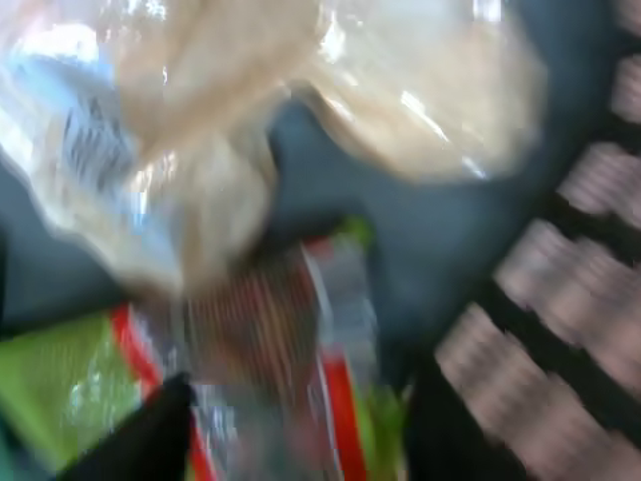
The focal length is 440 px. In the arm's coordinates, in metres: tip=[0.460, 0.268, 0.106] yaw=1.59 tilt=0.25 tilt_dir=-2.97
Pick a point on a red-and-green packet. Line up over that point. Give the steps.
Red-and-green packet: at (311, 336)
Going straight down, the gripper lands at: (295, 303)
Error right in the image ≈ 0.006 m
Error up in the image ≈ -0.010 m
Image right, in the arm's axes = (cos(yaw), sin(yaw)) = (cos(1.59), sin(1.59)) = (-0.019, 1.000)
Image up, in the arm's axes = (-sin(yaw), cos(yaw)) = (-1.000, -0.019)
Move = error right × image right + error up × image up = 0.006 × (-0.019, 1.000) + (-0.010) × (-1.000, -0.019) = (0.010, 0.006) m
Target = tip + move = (0.460, 0.268) + (0.010, 0.006) = (0.470, 0.274) m
Length of the move = √(0.010² + 0.006²) = 0.012 m
Lined up before the move (within 0.02 m)? 0.012 < 0.02, so yes
